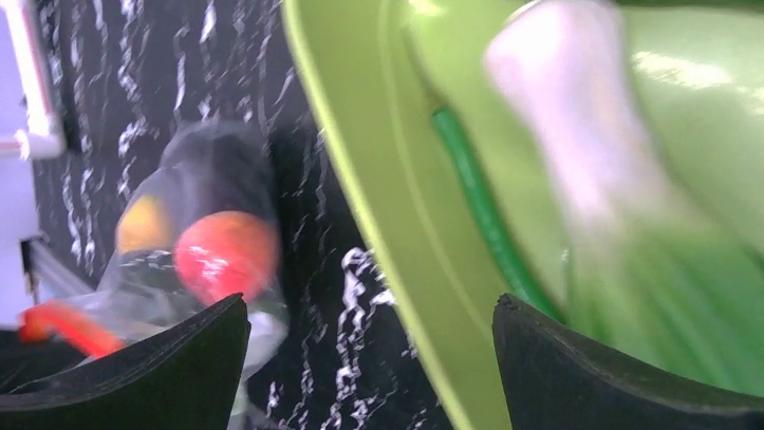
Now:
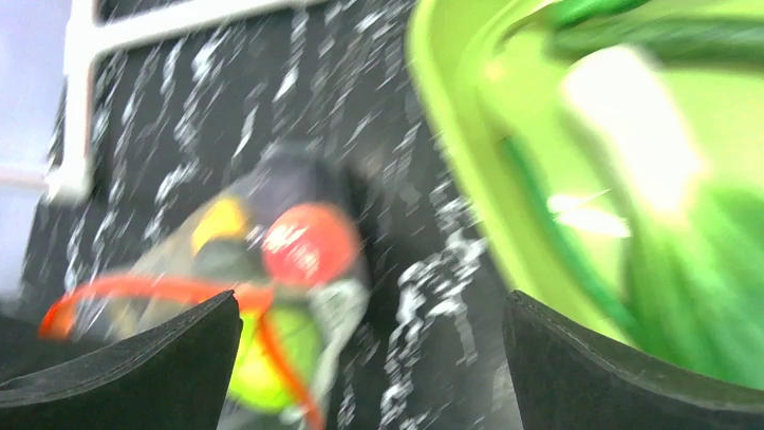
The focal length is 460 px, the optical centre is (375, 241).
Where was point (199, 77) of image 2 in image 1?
[126, 11]
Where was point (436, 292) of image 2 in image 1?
[378, 279]
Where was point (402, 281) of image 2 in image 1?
[344, 264]
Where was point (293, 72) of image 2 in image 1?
[211, 9]
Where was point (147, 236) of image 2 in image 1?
[120, 192]
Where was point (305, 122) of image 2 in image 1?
[233, 74]
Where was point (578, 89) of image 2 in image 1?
[508, 62]
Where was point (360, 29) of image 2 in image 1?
out of view
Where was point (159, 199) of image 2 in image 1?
[121, 155]
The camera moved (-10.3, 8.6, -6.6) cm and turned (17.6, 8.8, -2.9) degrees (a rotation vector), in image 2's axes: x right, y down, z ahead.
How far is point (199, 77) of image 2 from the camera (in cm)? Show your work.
Same point in image 1: (126, 11)
Lens distortion: small
With the camera's turn undone = (126, 11) rotated by (-17.6, -8.8, 2.9) degrees = (68, 142)
Disparity in x = 68 − 199 = -131 px
Pixels from centre = 68 − 375 = -307 px
Depth = (focal length × move right − pixels from centre × move ahead) / disparity = (460 × (-10.3) − (-307) × (-6.6)) / (-131) = (-4738 − 2026.2) / (-131) = -6764.2 / (-131) = 51.6 cm
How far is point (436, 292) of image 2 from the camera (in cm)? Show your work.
Same point in image 1: (378, 279)
Lens distortion: small
With the camera's turn undone = (378, 279) rotated by (-17.6, -8.8, 2.9) degrees = (298, 430)
Disparity in x = 298 − 436 = -138 px
Pixels from centre = 298 − 375 = -77 px
Depth = (focal length × move right − pixels from centre × move ahead) / disparity = (460 × (-10.3) − (-77) × (-6.6)) / (-138) = (-4738 − 508.2) / (-138) = -5246.2 / (-138) = 38.0 cm
